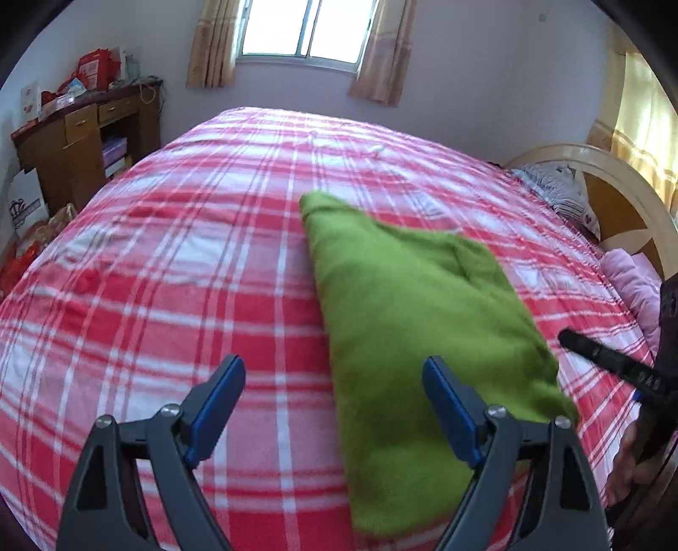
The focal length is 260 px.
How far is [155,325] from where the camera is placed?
161mm

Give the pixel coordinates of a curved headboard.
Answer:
(615, 204)

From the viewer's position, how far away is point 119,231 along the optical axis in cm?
21.7

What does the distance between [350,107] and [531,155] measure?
142.2cm

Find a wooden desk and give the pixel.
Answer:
[85, 140]

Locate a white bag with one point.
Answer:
[26,204]

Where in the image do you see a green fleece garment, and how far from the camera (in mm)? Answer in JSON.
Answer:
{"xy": [403, 318], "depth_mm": 154}

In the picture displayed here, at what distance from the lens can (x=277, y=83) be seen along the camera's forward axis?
1.474 meters

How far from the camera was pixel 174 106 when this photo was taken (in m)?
1.406

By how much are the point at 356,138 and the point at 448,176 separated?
0.303 meters

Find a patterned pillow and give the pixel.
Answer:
(555, 191)

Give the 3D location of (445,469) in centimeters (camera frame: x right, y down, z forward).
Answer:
(5.8, 9.2, 9.9)

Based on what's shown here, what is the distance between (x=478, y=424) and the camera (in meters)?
0.065

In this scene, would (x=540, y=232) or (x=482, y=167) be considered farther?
(x=482, y=167)

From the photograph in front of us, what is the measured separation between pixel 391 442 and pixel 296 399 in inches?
2.70

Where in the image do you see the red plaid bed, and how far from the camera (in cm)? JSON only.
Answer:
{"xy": [170, 276], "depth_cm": 19.8}

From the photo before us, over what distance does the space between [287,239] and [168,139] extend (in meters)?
2.227

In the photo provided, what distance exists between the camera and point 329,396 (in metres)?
0.162

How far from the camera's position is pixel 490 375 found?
0.138 m

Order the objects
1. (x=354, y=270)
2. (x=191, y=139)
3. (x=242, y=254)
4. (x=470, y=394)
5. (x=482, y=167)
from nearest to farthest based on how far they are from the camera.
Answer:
(x=470, y=394) < (x=354, y=270) < (x=242, y=254) < (x=191, y=139) < (x=482, y=167)

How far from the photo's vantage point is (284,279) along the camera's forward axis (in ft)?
0.755

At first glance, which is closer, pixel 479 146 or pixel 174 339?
pixel 174 339

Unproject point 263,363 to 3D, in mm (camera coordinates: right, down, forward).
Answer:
(-46, 51, 169)
